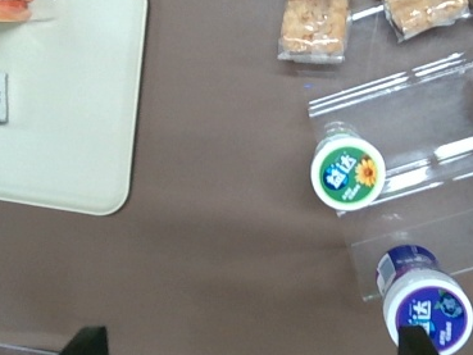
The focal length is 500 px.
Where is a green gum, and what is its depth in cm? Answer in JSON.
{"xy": [348, 172], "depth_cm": 36.4}
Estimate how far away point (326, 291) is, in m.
0.553
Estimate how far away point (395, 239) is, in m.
0.542
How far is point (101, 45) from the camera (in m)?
0.533
